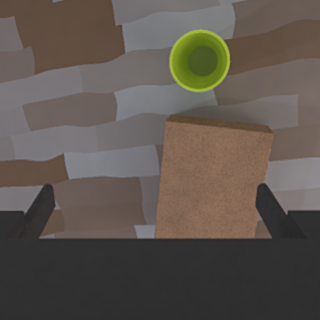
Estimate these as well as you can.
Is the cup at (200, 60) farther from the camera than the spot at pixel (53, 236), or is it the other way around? Looks like the spot at pixel (53, 236).
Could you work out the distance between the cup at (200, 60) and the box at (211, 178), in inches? Approximately 6.4 in.
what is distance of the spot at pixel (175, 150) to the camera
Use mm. Depth: 457 mm.
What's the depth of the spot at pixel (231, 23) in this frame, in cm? Approximately 45.4 cm.
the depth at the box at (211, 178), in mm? I'd say 460 mm.
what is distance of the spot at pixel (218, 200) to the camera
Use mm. Approximately 467 mm.
